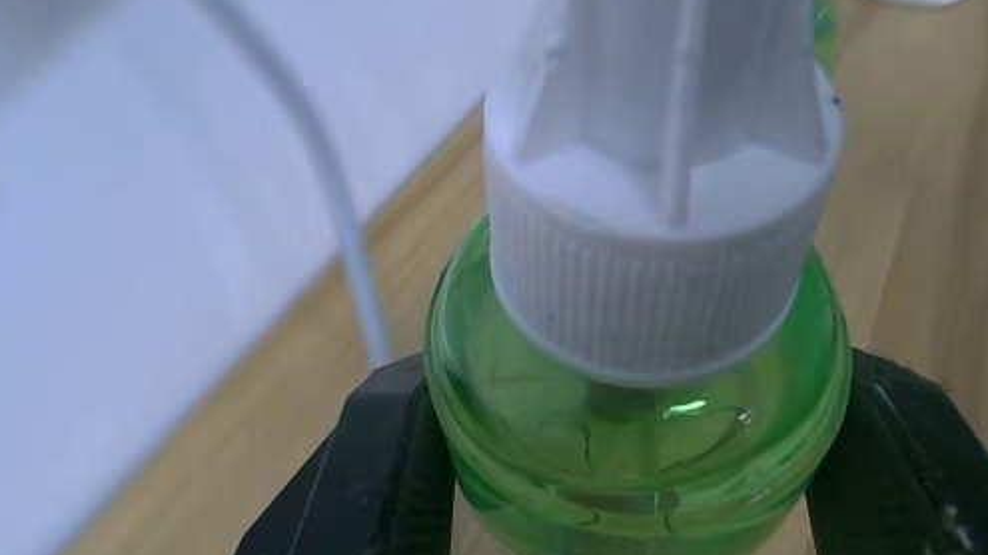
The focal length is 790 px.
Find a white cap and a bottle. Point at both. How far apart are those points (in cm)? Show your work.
White cap: pixel (681, 254), depth ≈ 5.5 cm
Bottle: pixel (641, 354), depth ≈ 6.0 cm
Gap across the image ≈ 0.8 cm
Depth gap = 6.0 - 5.5 = 0.5 cm
Straight-line distance = √(gap across the image² + depth gap²) = √(0.8² + 0.5²) = 0.9 cm
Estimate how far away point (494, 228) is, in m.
0.063
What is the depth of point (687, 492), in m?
0.069
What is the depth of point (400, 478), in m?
0.066
